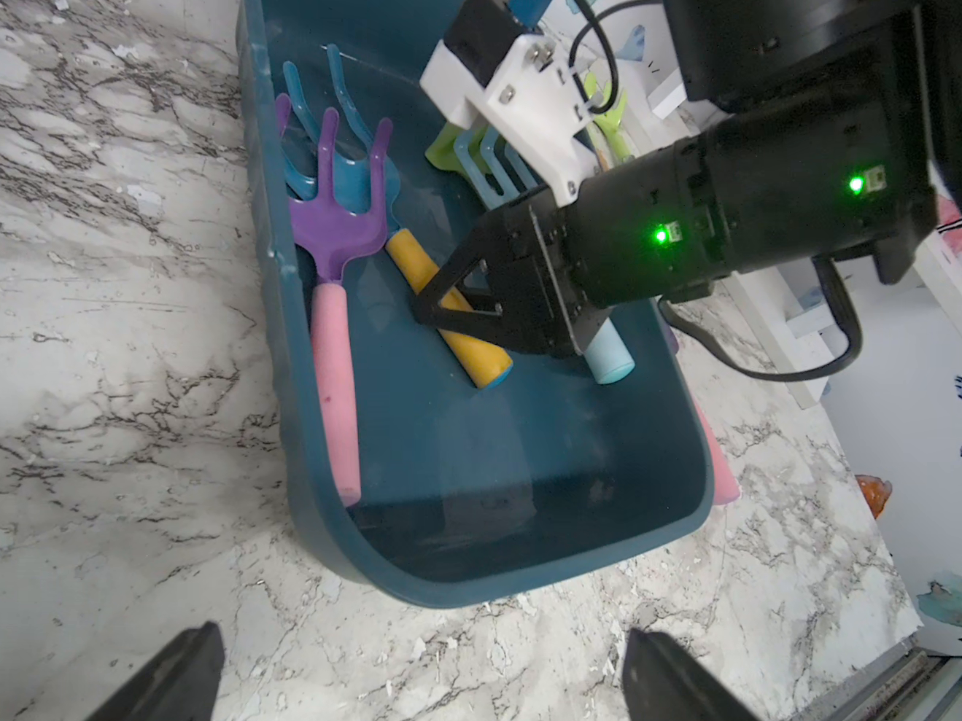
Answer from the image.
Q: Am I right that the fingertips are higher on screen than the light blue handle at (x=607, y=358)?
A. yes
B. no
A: B
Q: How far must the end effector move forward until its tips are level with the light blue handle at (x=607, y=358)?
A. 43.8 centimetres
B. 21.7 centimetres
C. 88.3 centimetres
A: B
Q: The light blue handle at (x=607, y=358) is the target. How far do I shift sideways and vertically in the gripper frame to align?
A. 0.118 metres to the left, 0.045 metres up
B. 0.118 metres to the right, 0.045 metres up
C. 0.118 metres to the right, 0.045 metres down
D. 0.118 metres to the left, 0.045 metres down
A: C
